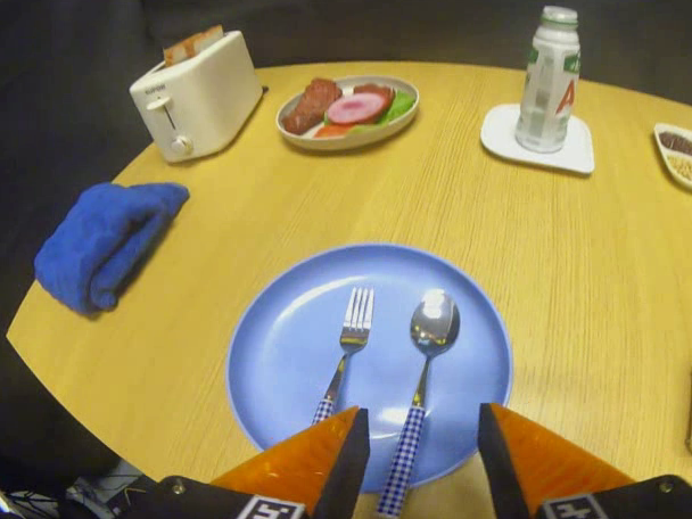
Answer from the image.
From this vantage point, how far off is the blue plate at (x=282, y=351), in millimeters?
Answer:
277 millimeters.
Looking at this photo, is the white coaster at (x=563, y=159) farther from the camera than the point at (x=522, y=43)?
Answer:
No.
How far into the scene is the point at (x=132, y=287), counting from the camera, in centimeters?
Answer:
38.7 centimeters.
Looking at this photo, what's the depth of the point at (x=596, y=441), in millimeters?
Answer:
178 millimeters.
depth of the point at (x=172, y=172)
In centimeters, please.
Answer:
52.9 centimeters.
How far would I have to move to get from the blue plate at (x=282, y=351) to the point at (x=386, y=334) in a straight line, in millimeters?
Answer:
81 millimeters.
